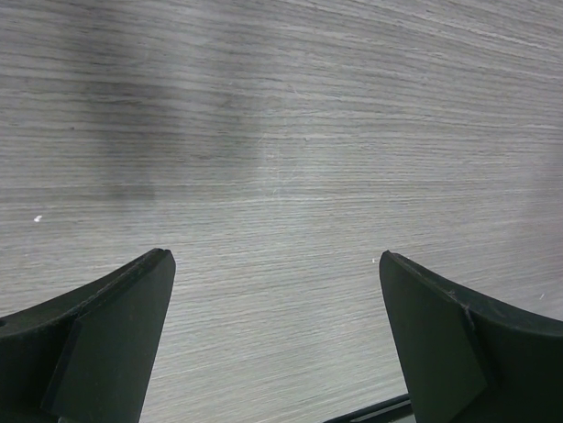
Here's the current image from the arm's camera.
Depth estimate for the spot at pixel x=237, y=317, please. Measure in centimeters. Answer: The range from the camera to the spot at pixel x=237, y=317 is 22.8 cm.
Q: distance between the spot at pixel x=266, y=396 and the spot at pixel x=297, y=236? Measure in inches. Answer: The direct distance between the spot at pixel x=266, y=396 and the spot at pixel x=297, y=236 works out to 5.5 in.
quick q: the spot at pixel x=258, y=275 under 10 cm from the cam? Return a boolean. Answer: false
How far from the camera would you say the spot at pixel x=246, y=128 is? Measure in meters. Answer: The camera sees the spot at pixel x=246, y=128 at a depth of 0.177 m.
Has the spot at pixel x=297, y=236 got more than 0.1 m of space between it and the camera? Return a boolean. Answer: true
